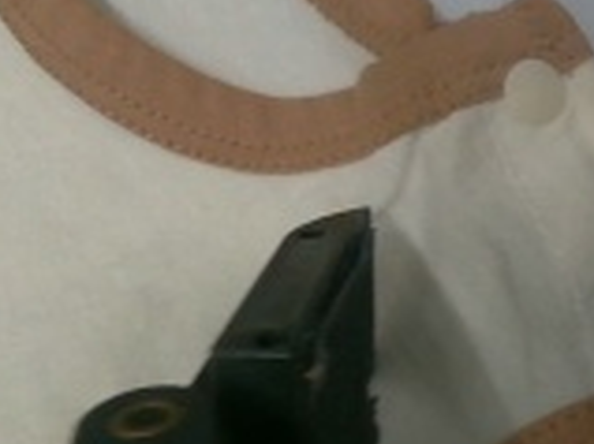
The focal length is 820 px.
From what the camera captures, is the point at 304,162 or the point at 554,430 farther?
the point at 304,162

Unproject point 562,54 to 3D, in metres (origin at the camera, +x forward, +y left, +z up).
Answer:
(0.106, -0.036, 0.023)

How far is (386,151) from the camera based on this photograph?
11.5 centimetres

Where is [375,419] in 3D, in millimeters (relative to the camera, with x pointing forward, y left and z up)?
(101, -10, -25)

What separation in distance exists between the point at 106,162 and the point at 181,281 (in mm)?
22

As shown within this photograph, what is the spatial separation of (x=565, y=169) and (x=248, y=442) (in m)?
0.059

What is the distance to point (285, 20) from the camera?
0.420ft

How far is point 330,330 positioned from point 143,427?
18 millimetres

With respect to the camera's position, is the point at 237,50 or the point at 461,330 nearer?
the point at 461,330

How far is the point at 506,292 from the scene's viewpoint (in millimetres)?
104

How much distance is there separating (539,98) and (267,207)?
0.133ft

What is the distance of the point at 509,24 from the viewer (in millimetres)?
108

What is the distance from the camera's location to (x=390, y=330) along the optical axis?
0.105 metres

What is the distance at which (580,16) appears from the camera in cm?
11.8

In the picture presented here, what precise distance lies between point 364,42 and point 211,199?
0.033 metres

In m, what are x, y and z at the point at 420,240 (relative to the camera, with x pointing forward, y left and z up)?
(0.109, -0.017, -0.002)

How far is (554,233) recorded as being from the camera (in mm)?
104

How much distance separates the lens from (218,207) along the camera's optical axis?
0.118 meters

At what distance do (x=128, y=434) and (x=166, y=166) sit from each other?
0.060m

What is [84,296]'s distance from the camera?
0.117 m
